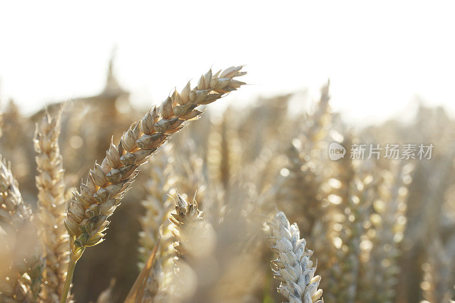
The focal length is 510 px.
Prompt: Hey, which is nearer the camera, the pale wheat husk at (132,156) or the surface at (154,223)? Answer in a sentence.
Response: From the camera's viewpoint, the closer of the pale wheat husk at (132,156) and the surface at (154,223) is the pale wheat husk at (132,156).

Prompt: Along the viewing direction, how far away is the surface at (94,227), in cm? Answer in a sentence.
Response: Along the camera's viewing axis, the surface at (94,227) is 19.7 centimeters out.

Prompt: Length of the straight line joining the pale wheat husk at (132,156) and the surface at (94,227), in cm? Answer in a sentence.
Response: Measured in 3D, the distance from the pale wheat husk at (132,156) to the surface at (94,227) is 3.3 centimeters.

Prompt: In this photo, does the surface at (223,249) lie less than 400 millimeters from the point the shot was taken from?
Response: Yes

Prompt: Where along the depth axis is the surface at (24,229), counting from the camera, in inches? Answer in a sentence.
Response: The surface at (24,229) lies at roughly 8.4 inches from the camera.

